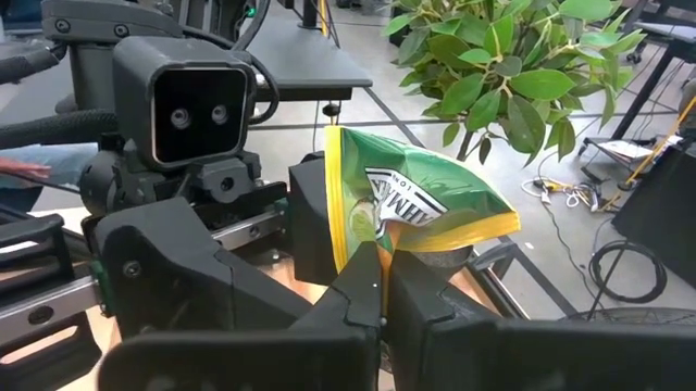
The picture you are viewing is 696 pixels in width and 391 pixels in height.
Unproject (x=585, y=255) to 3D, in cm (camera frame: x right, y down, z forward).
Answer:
(132.0, 32.1, 191.4)

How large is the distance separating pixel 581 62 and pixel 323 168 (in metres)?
0.269

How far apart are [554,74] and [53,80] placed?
101.5 cm

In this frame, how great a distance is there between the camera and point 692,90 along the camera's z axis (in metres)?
3.090

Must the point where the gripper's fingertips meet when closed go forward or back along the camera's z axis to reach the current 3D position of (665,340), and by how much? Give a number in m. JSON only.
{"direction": "back", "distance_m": 0.074}

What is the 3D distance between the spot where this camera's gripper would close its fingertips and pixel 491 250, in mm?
535

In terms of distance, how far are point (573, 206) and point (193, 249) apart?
8.729 ft

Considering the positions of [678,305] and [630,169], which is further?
[630,169]

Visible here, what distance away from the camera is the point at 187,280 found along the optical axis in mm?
114

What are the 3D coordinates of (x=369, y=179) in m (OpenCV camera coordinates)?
(0.007, -0.005, 0.102)

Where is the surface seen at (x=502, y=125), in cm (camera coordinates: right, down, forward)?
(14.7, -6.7, 32.5)

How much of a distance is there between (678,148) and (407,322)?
2.415 meters

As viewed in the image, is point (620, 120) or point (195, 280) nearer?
point (195, 280)

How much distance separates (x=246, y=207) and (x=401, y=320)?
0.115 m

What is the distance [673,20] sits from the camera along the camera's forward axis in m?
2.332

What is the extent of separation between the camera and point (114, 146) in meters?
0.196

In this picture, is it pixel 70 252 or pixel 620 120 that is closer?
pixel 70 252

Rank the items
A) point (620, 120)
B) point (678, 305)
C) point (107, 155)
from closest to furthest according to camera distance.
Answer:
point (107, 155) → point (678, 305) → point (620, 120)

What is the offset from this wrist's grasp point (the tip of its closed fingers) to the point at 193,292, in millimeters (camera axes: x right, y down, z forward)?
(-60, 13, 6)

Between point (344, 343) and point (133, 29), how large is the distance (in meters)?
0.209

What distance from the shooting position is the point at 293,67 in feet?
2.860

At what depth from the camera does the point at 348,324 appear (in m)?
0.059

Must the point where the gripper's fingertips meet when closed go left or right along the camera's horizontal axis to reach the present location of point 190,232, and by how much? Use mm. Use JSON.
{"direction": "left", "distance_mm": 64}

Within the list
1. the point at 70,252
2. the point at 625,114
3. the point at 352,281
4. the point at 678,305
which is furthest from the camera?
the point at 625,114

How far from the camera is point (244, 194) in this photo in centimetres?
16.7

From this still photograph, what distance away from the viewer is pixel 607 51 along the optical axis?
12.15 inches

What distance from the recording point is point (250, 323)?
0.357ft
